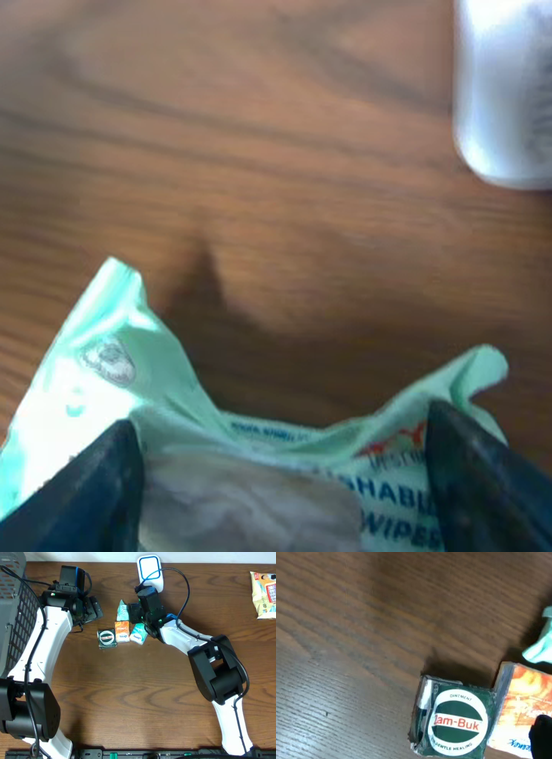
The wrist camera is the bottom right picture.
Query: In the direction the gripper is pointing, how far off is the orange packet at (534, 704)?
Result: 4.1 in
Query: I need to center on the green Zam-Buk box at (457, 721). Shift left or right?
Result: Right
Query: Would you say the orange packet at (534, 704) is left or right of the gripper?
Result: Right
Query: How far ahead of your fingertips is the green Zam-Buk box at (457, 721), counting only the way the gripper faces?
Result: 3.6 in
